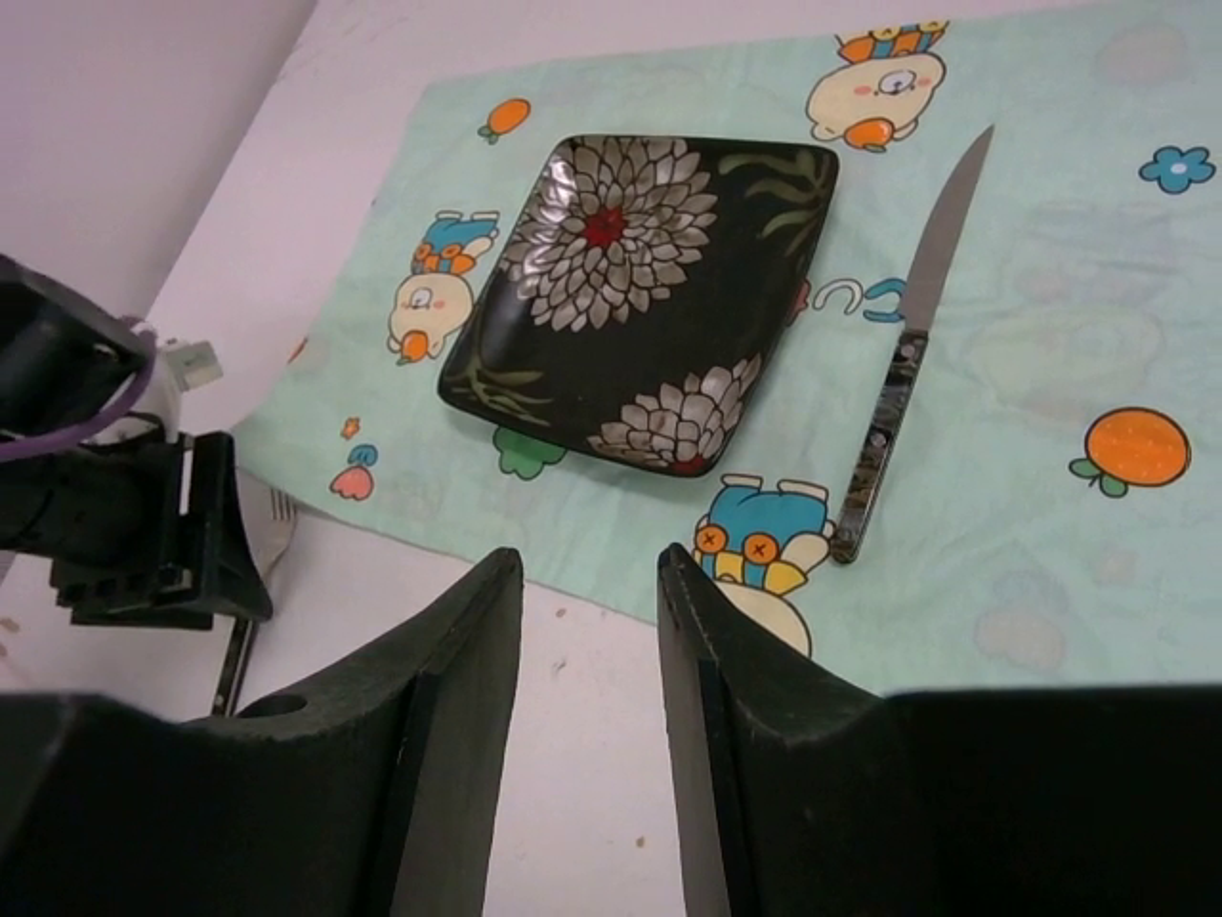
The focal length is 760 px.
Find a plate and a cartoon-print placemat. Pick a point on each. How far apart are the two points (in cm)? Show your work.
Plate: pixel (621, 333), depth ~ 42.4 cm
Cartoon-print placemat: pixel (1045, 530), depth ~ 30.3 cm
Gap in the image plane ~ 19.8 cm
Depth gap = 42.4 - 30.3 = 12.1 cm
Straight-line distance = sqrt(gap in the image plane**2 + depth gap**2) = sqrt(19.8**2 + 12.1**2) = 23.2 cm
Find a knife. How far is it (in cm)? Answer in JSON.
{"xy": [944, 228], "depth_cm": 36.8}
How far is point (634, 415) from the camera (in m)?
0.398
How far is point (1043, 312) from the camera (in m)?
0.333
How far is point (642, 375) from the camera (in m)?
0.408
